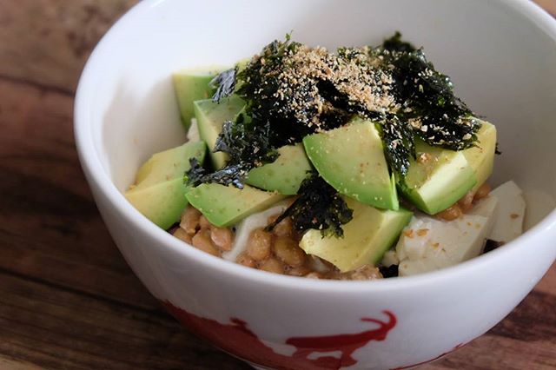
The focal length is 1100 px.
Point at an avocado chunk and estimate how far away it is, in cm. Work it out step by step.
Location: (359, 237)
Edges: (309, 254), (412, 214)
Span in pixels = √((412 - 309)² + (254 - 214)²) = 110 px
Actual span ≈ 2.7 cm
Depth = focal length · actual span / span in pixels = 1100 · 2.7 / 110 = 27.0 cm
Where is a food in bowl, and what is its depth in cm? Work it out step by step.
Location: (331, 165)
Edges: (150, 158), (519, 189)
Span in pixels = √((519 - 150)² + (189 - 158)²) = 370 px
Actual span ≈ 9.4 cm
Depth = focal length · actual span / span in pixels = 1100 · 9.4 / 370 = 27.9 cm
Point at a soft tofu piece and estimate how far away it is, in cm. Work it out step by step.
Location: (443, 240)
Edges: (385, 261), (493, 218)
Span in pixels = √((493 - 385)² + (261 - 218)²) = 116 px
Actual span ≈ 2.9 cm
Depth = focal length · actual span / span in pixels = 1100 · 2.9 / 116 = 27.5 cm
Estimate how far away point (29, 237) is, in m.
0.321
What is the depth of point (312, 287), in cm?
23.1
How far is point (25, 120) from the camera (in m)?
0.355
